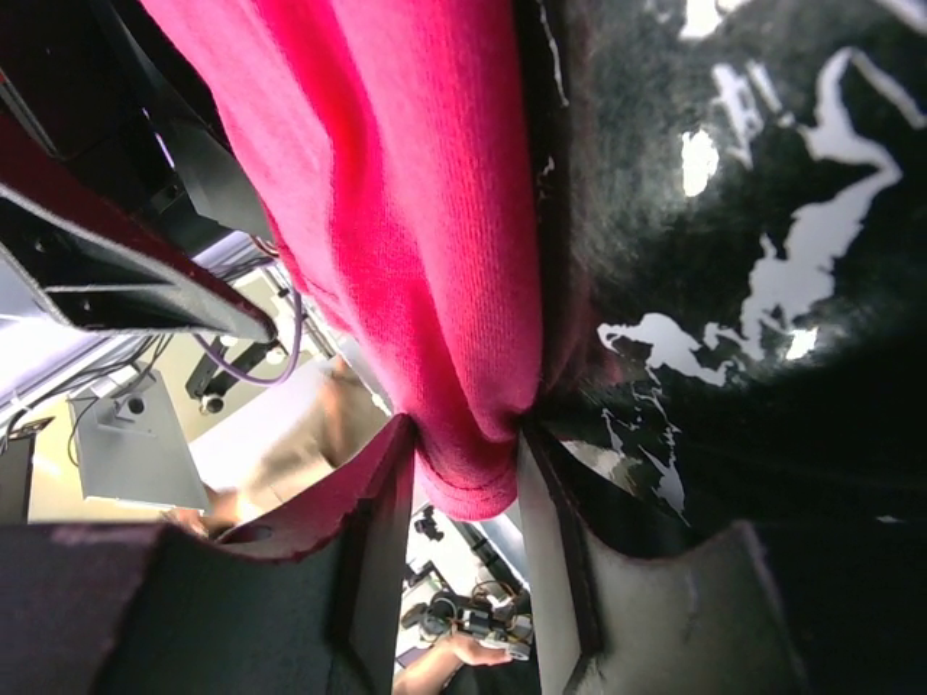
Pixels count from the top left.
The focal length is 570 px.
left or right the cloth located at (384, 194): left
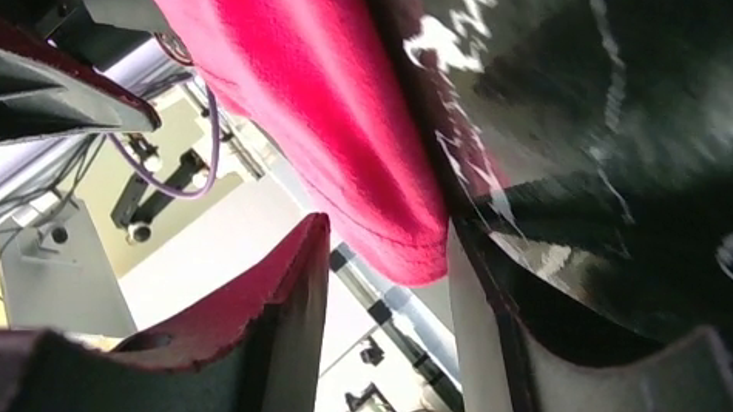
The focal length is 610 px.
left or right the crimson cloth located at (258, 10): left
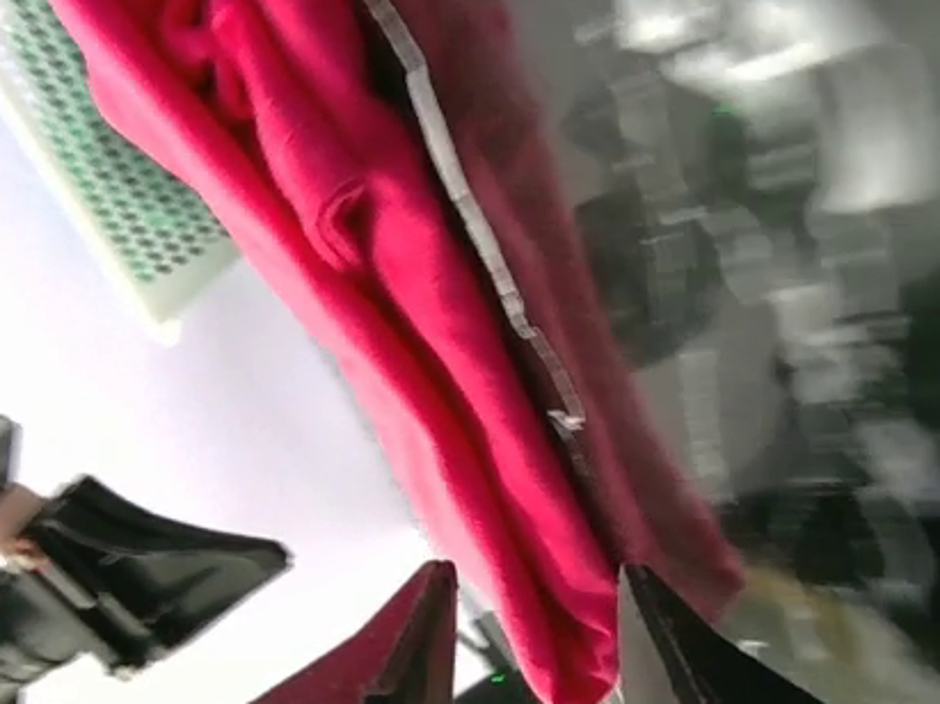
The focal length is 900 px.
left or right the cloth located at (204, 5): left
